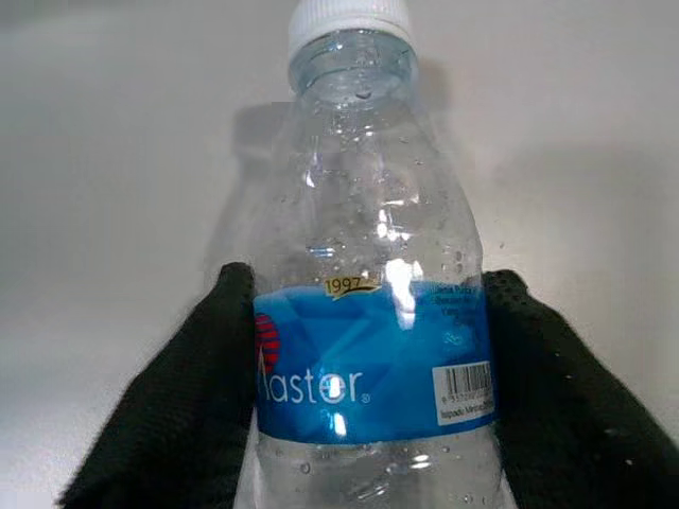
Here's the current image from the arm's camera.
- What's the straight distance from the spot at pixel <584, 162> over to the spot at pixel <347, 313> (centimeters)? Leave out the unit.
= 9.2
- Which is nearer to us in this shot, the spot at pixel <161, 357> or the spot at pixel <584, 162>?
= spot at pixel <161, 357>
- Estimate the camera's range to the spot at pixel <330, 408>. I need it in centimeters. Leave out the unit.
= 6.9
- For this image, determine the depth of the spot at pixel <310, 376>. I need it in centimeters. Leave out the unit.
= 7.1
